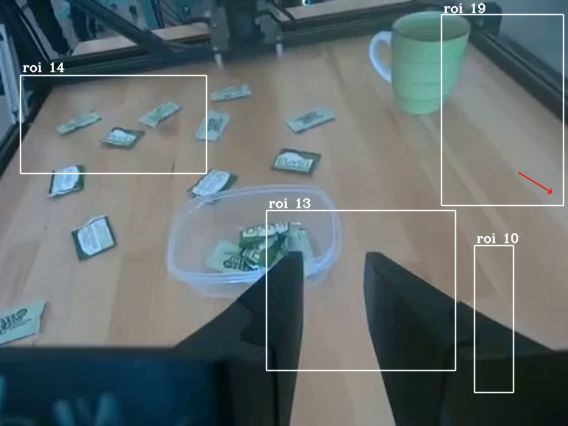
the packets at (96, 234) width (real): 3.9 centimeters
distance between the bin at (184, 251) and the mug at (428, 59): 33.9 centimeters
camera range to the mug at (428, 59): 43.6 centimeters
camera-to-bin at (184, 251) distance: 35.1 centimeters
